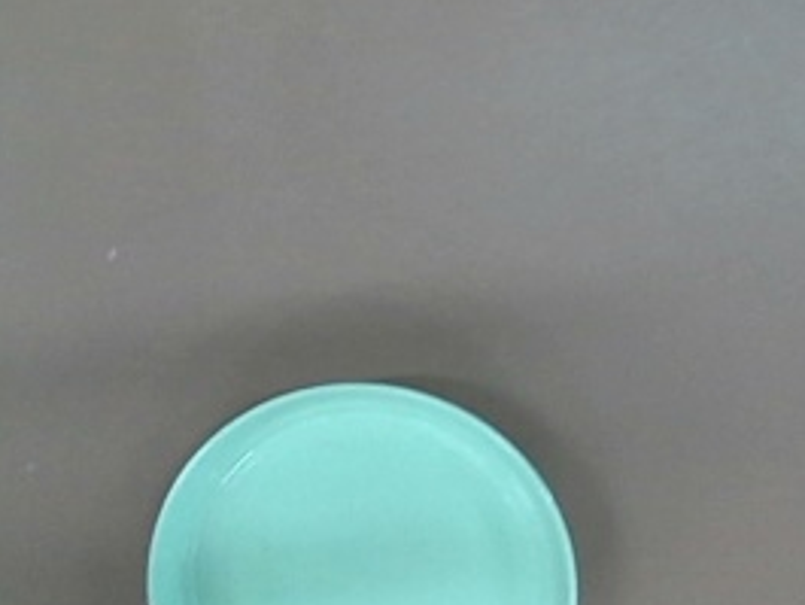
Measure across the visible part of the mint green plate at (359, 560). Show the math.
Actual size ≈ 19.6 cm
Edge pixels: (150, 588), (575, 588)
Size in pixels = 575 - 150 = 425 px
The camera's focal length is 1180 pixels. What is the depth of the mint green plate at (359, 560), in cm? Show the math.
Depth = focal length × actual size / size in pixels = 1180 × 19.6 / 425 = 54.4 cm
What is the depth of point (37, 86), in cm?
52.3
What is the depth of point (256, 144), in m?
0.53
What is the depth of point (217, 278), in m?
0.54
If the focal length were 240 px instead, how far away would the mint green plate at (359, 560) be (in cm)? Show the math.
Depth = focal length × actual size / size in pixels = 240 × 19.6 / 425 = 11.1 cm
